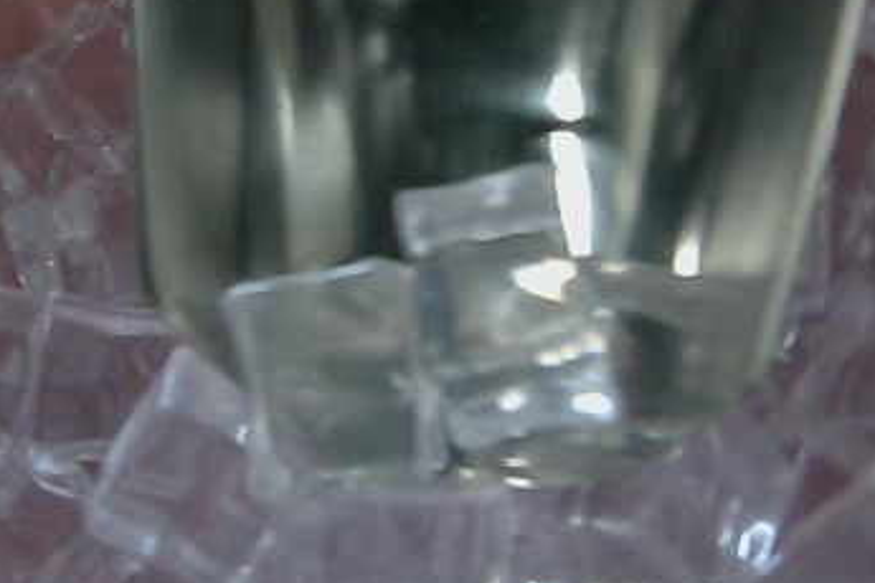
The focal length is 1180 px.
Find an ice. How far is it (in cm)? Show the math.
Location: (343, 396)
Endpoints: (316, 272), (353, 477)
Size in pixels = sqrt((353 - 316)^2 + (477 - 272)^2) = 208 px
Physical size: about 2.5 cm
Depth = focal length * physical size / size in pixels = 1180 * 2.5 / 208 = 14.2 cm
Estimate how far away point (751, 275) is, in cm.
14.6
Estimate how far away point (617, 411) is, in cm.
14.3
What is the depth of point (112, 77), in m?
0.213
